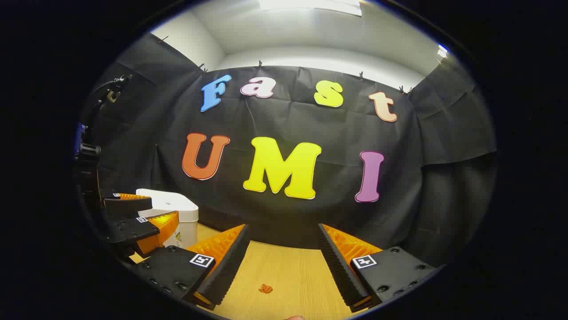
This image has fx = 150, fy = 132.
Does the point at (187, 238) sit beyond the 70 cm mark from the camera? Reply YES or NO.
NO.
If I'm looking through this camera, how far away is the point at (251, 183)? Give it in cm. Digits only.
67.8
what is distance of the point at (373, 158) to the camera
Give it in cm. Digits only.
67.0
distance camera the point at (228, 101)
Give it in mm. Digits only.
807
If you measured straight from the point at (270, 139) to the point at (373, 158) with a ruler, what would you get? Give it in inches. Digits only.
22.5
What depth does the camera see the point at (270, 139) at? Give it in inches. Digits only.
28.6
